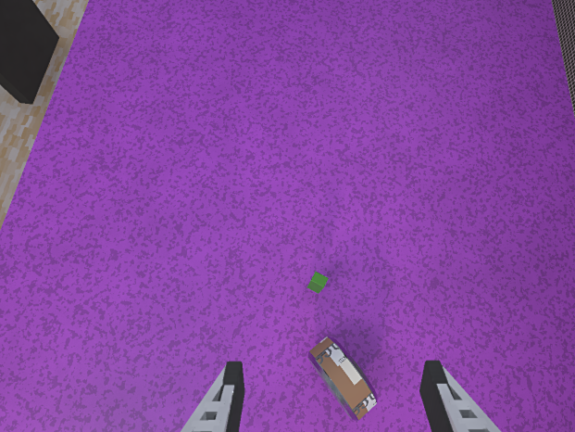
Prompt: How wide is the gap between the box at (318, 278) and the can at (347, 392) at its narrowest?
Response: 52 millimeters

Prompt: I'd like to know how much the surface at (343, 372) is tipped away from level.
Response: 12 deg

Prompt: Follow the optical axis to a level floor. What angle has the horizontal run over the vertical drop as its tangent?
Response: 18 deg

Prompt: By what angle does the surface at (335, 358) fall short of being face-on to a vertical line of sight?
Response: 33 deg

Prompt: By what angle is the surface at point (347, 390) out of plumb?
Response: 81 deg

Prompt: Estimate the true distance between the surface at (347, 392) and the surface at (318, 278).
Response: 118 millimeters

